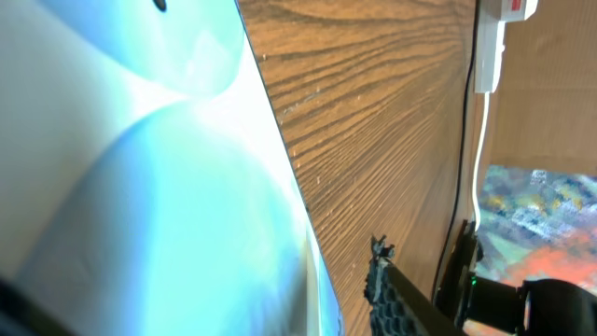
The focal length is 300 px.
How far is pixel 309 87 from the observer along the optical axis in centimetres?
11.5

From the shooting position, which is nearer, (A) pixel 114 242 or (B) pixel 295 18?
(A) pixel 114 242

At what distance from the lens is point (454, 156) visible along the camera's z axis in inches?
15.03

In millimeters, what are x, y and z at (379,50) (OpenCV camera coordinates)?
(42, -62, 160)

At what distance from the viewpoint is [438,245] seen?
0.376m

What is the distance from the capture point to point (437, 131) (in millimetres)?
291

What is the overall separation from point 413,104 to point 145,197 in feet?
0.647

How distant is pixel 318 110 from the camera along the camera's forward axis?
0.401 ft

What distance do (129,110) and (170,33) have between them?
21mm

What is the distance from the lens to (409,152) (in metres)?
0.228

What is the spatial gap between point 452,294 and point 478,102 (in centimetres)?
29.2

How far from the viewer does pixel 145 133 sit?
6.9cm

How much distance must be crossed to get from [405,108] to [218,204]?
15.9cm

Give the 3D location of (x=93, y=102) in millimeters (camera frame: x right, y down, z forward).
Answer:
(-41, -13, 60)

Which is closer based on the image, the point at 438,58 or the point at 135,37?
the point at 135,37

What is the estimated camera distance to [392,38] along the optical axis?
0.567ft

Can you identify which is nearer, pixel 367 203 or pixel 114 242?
pixel 114 242

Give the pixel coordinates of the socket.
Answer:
(512,9)
